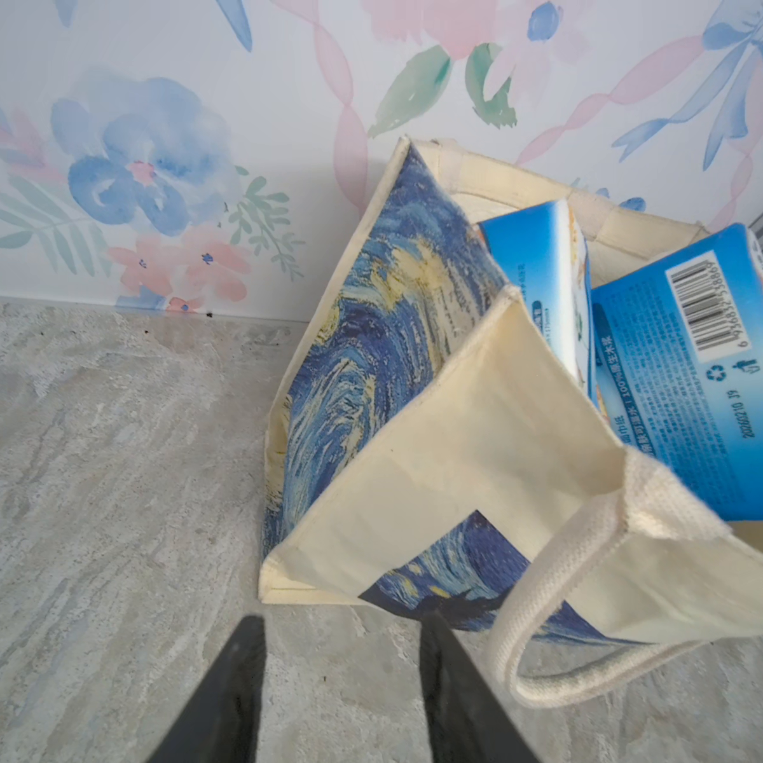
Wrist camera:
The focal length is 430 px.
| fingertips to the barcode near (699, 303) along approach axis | 136 millimetres. |
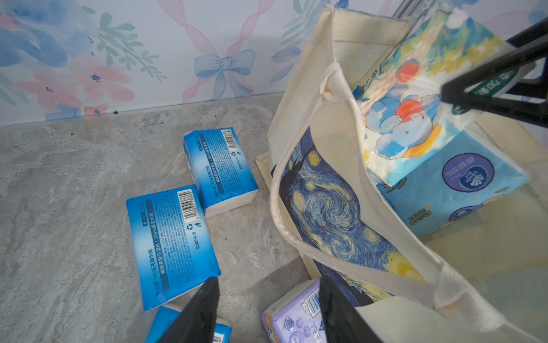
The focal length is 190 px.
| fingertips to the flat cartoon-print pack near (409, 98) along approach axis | 142 millimetres. |
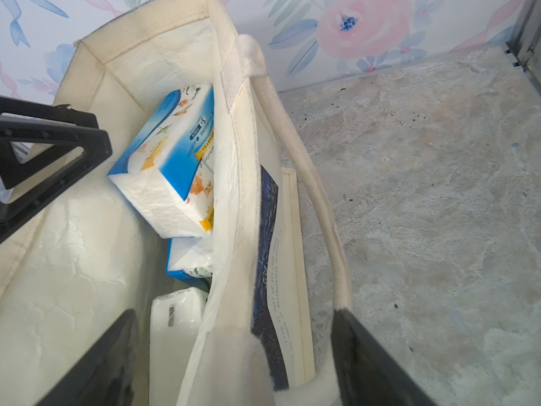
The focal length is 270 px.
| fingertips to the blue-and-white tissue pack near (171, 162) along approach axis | 148 millimetres. |
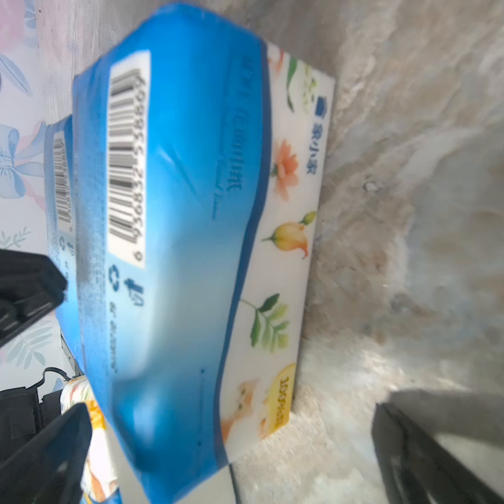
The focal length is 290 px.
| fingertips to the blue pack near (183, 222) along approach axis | 9 millimetres. |
